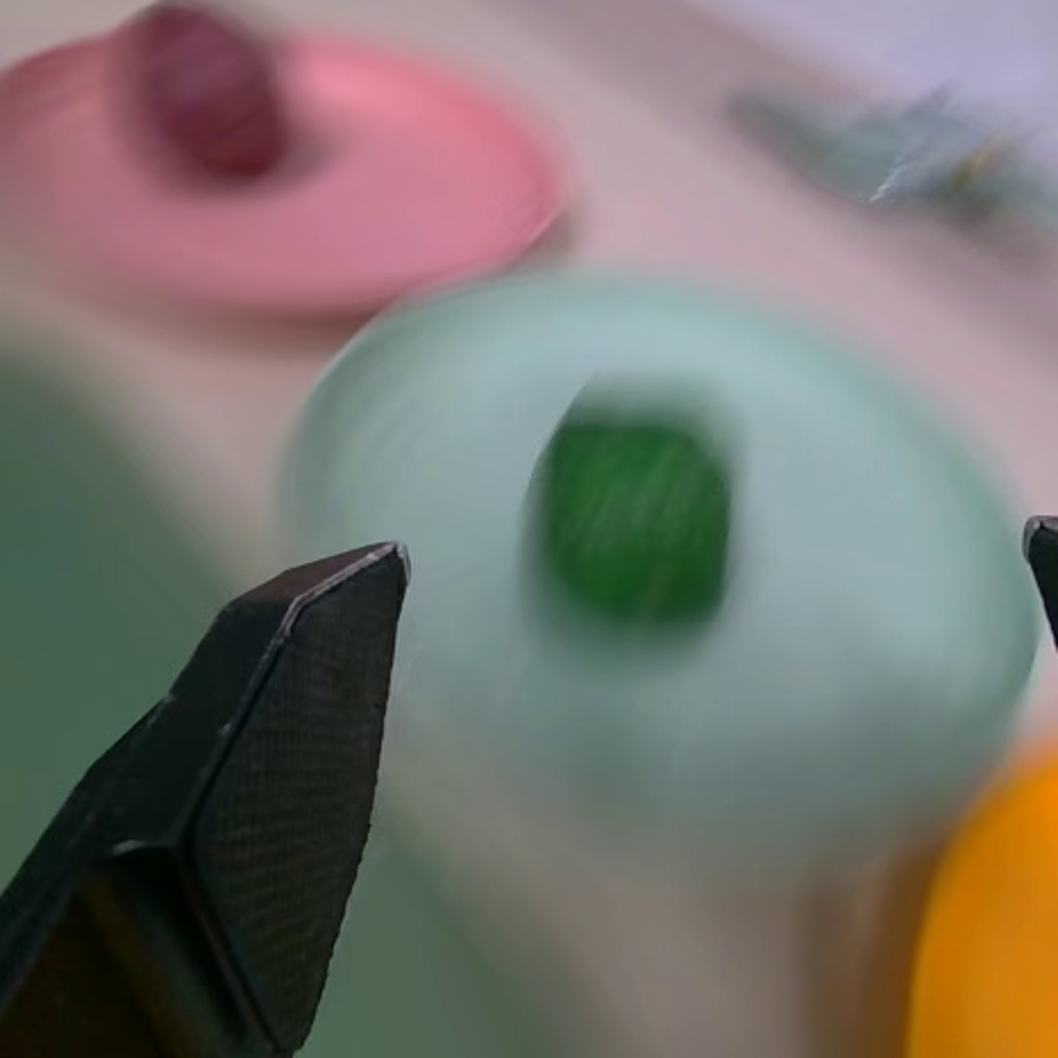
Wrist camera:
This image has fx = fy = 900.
In this image, the depth of the ball is roughly 20.6 cm.
From the image, the width of the ball is estimated at 4.6 cm.
